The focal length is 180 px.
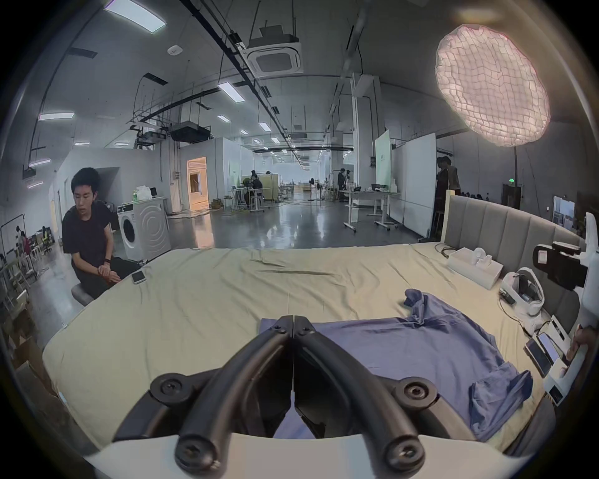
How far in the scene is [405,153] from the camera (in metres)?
3.02

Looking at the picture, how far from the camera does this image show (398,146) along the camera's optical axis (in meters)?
3.28

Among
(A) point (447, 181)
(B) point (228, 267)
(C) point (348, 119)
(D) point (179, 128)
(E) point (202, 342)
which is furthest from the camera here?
(C) point (348, 119)

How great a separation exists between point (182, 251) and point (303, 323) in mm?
1218

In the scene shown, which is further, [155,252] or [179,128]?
[179,128]

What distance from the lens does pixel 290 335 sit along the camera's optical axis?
0.280 feet

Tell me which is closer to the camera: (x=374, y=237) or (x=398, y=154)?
(x=374, y=237)

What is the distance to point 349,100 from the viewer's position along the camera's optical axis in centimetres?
528.4

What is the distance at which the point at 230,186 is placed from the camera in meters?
6.80

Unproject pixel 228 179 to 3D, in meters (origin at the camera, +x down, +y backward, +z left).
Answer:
(-2.544, -6.710, 2.933)

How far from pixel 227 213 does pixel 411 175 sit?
528.6 centimetres

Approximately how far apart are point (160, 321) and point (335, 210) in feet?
17.21

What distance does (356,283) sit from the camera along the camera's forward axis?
2.124ft

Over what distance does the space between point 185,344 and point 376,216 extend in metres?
4.86

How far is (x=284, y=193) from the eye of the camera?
683.3 cm

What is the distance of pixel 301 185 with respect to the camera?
21.856ft

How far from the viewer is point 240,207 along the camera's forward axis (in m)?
6.37

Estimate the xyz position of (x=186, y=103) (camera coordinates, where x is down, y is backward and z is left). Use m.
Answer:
(-5.415, -4.619, 4.453)

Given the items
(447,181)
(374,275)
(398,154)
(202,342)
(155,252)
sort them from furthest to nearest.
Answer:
(398,154)
(447,181)
(155,252)
(374,275)
(202,342)

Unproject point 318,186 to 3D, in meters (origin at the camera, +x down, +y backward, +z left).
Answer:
(-2.088, -6.651, -0.743)

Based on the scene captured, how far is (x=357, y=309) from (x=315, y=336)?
19.32 inches

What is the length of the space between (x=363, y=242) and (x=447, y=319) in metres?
2.32
